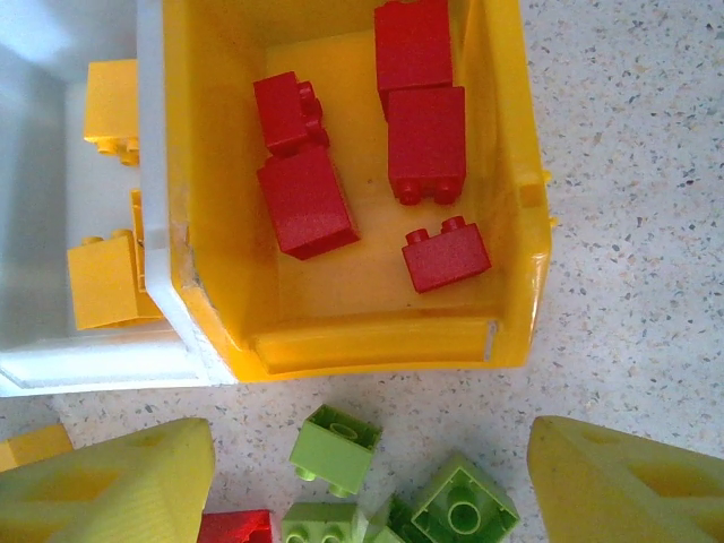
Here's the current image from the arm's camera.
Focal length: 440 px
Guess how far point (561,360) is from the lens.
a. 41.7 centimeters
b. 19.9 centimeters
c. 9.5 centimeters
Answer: b
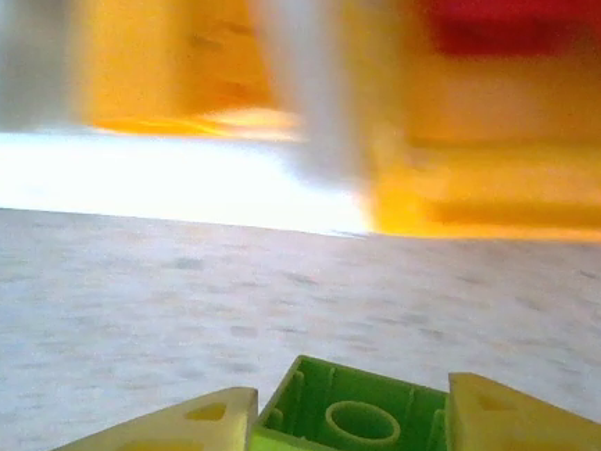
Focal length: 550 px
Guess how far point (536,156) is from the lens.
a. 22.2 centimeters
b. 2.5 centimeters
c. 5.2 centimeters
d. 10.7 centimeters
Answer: d
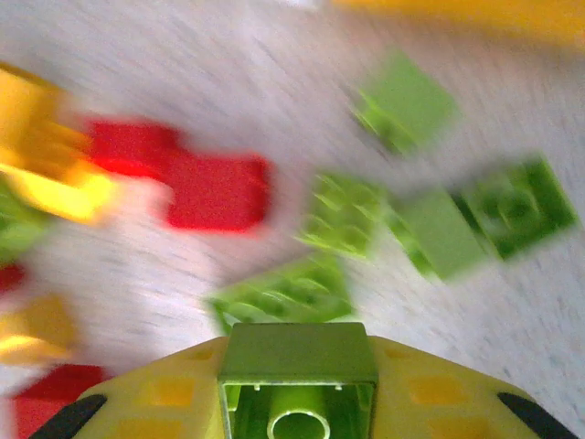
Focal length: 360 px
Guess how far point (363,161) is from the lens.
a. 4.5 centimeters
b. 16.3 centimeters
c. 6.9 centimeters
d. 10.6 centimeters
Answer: b
